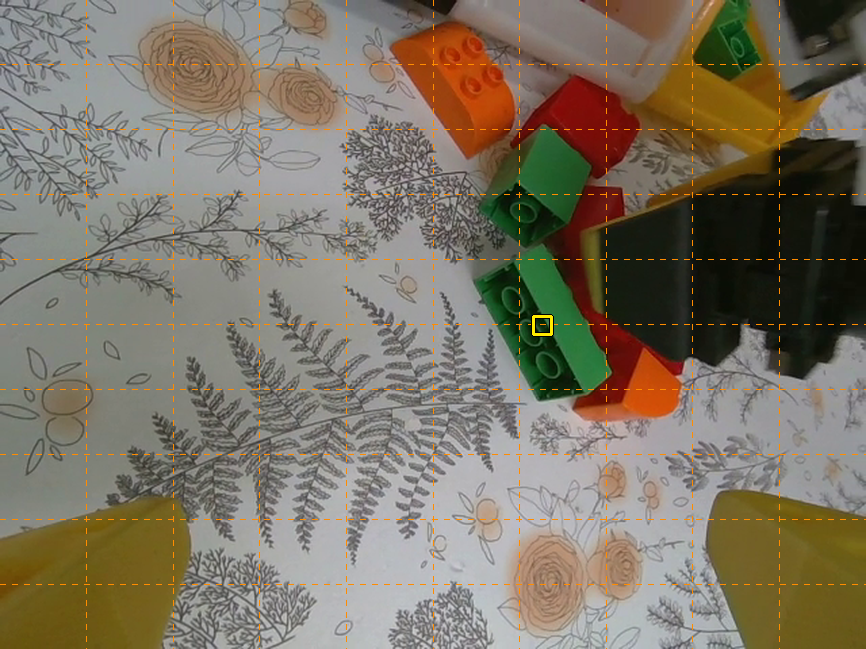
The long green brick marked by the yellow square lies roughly fourteen centimetres from the fingertips.
